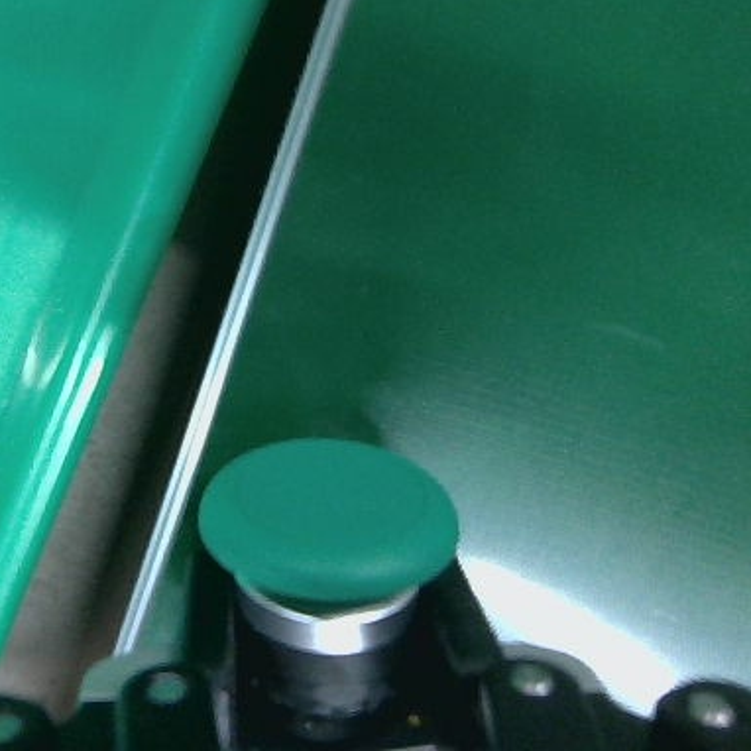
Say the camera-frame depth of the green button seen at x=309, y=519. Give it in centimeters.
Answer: 14.4 cm
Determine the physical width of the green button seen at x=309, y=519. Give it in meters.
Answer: 0.040 m
